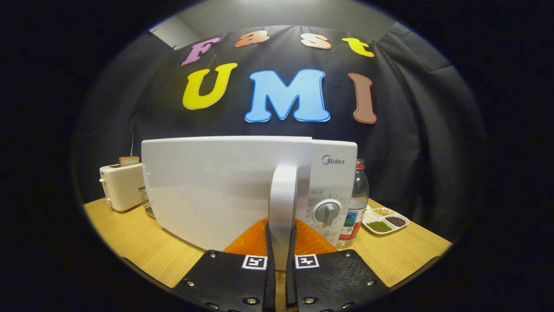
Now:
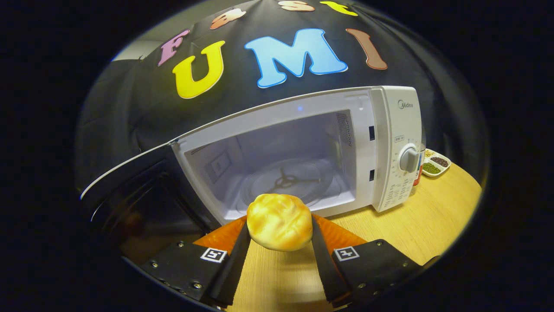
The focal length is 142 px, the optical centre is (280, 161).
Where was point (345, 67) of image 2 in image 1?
[327, 117]
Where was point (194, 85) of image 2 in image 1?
[196, 98]
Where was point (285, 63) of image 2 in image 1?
[274, 102]
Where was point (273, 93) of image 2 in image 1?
[254, 128]
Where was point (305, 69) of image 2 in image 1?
[289, 113]
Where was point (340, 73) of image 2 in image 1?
[320, 122]
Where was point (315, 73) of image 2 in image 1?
[296, 119]
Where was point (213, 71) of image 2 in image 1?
[215, 92]
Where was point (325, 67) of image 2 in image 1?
[308, 114]
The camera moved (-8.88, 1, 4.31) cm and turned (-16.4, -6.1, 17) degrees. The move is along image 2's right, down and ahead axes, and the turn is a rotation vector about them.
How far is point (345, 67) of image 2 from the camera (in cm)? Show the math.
Same point in image 1: (327, 117)
Lens distortion: too large to triangulate
Estimated depth ≈ 37.9 cm
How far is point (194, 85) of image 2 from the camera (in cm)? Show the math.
Same point in image 1: (196, 98)
Lens distortion: too large to triangulate
Estimated depth ≈ 44.4 cm
